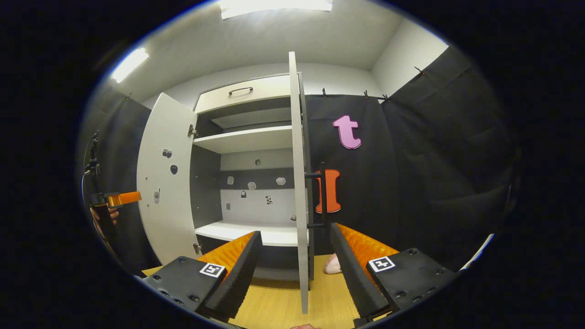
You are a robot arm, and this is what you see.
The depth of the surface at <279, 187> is 79 cm.
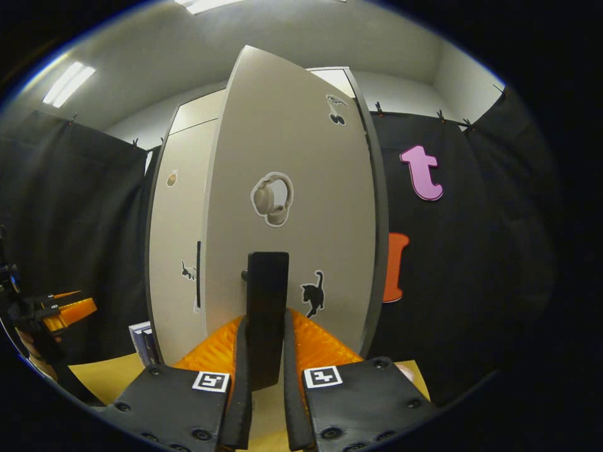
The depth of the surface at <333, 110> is 28 cm.
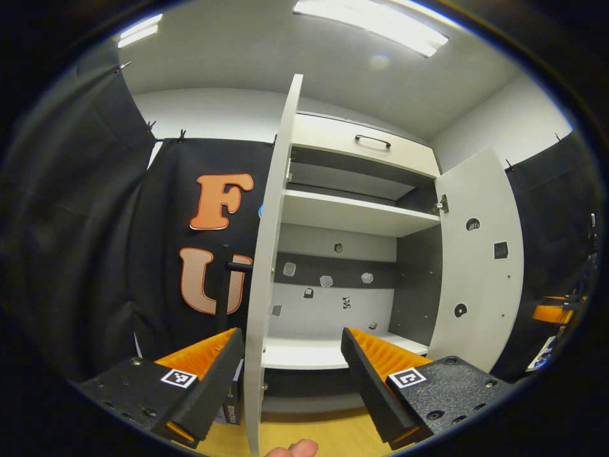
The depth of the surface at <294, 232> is 71 cm.
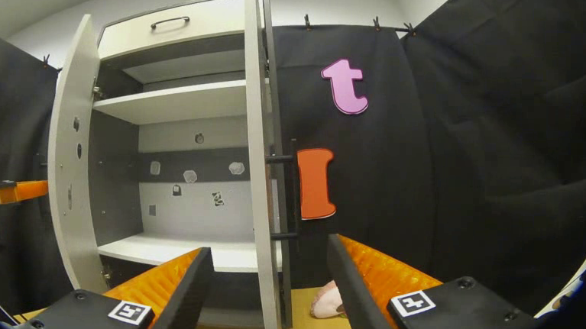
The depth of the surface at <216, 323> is 55 cm.
